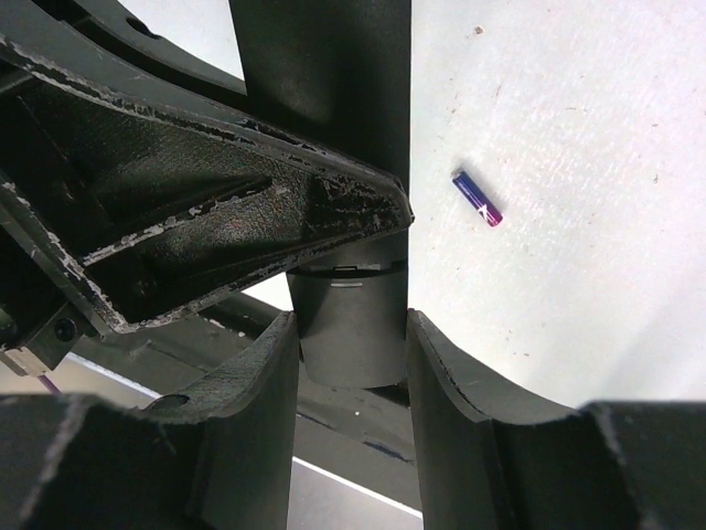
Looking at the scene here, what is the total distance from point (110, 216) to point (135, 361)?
0.380 m

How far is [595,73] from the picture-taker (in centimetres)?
25.1

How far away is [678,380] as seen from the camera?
12.53 inches

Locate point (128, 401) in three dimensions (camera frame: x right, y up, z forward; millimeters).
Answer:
(-252, -147, 470)

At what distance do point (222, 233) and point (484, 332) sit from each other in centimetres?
27.1

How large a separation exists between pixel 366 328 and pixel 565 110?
0.209m

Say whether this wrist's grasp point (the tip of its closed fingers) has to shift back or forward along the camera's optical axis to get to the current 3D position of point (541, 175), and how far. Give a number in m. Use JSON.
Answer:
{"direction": "forward", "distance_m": 0.131}

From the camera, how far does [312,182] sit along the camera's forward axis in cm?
10.5

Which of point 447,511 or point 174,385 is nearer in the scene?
point 447,511

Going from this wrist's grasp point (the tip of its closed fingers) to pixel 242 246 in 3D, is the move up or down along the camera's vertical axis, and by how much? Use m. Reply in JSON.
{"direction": "up", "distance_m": 0.022}

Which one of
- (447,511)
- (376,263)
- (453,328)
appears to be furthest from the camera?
(453,328)

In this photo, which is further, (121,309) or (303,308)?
(303,308)

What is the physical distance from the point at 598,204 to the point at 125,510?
30.6cm

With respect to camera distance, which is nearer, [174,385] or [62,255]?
[62,255]

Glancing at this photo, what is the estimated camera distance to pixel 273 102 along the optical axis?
101 mm

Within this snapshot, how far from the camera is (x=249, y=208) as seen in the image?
10.9cm

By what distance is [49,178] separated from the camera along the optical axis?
0.099 m

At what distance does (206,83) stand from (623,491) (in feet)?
0.381

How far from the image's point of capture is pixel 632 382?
32.8 cm

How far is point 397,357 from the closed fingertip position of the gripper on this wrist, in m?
0.021

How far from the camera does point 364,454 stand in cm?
42.0

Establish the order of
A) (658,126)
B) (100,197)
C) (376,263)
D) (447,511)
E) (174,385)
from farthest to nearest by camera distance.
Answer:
(174,385) → (658,126) → (376,263) → (100,197) → (447,511)

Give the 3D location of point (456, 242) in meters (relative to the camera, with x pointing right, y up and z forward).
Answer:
(0.071, 0.018, 0.314)

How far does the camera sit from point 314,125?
4.08 inches

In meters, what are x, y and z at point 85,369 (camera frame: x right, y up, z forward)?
(-0.295, -0.110, 0.463)

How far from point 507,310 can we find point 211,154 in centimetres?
27.7

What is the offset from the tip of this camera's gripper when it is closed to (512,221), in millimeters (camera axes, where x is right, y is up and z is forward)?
(108, 49, 149)
